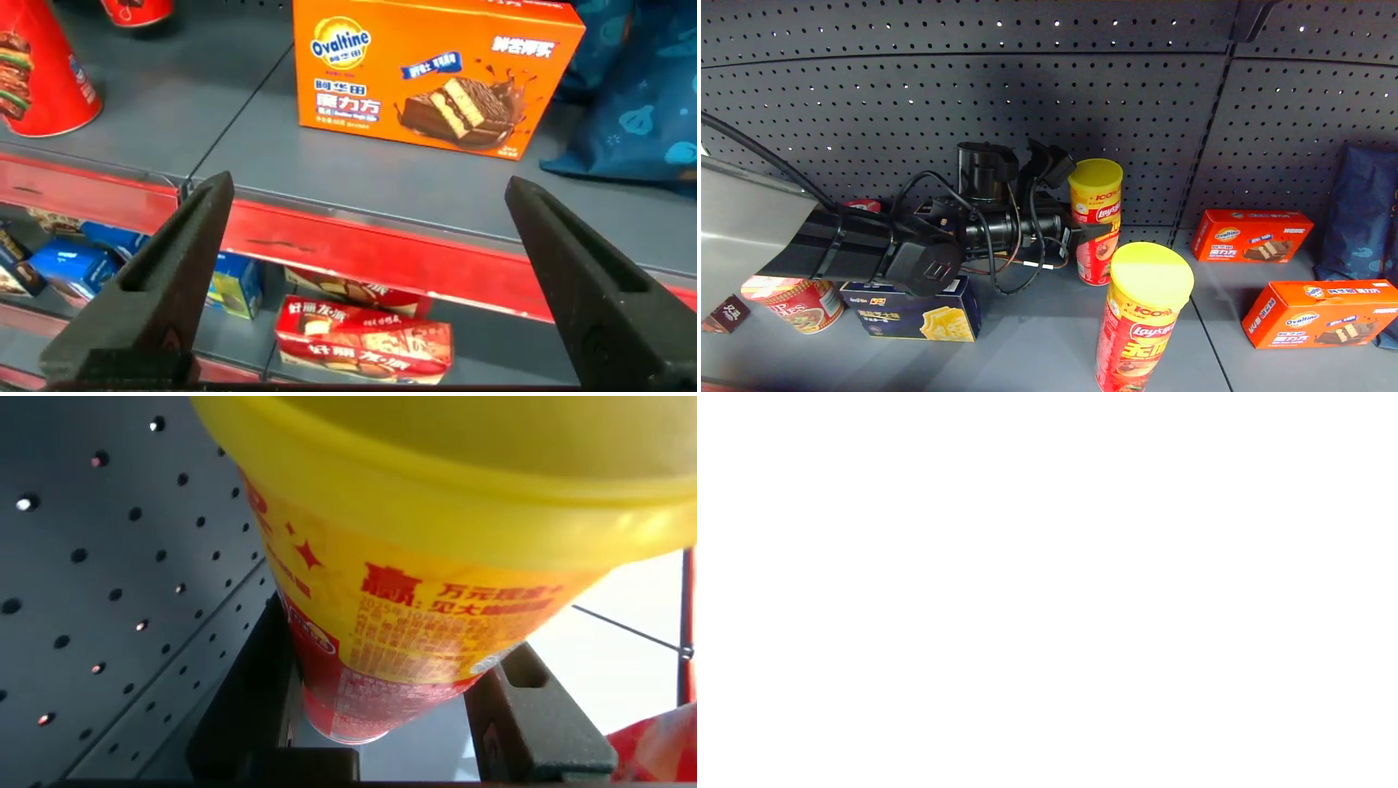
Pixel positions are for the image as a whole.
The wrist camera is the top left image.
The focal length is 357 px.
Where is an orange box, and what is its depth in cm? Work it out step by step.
Location: (436, 75)
Edge pixels: (297, 80), (559, 80)
Size in the image = 559 − 297 = 262 px
Physical size ≈ 17.9 cm
Distance from the camera = focal length × physical size / size in the image = 357 × 17.9 / 262 = 24.4 cm
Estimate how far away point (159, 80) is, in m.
0.35
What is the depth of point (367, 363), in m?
0.49
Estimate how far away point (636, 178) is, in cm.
25.3
